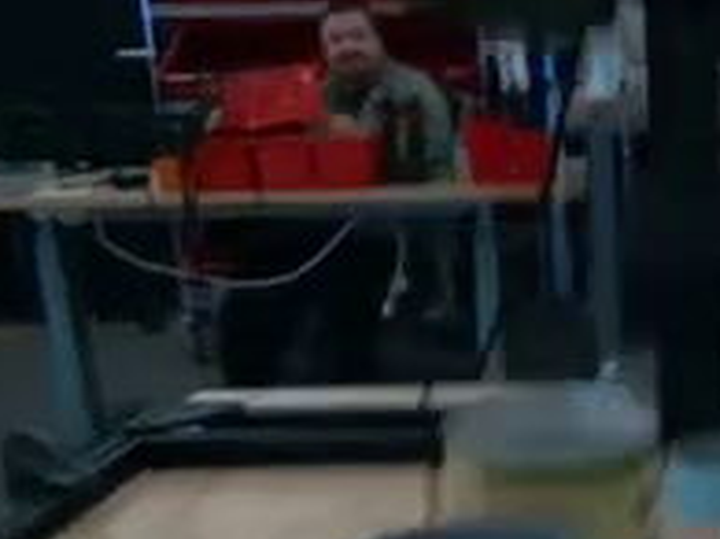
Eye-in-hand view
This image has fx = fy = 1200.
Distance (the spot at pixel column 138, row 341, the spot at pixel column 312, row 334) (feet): 5
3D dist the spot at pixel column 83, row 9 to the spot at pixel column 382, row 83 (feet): 6
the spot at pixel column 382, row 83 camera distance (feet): 12
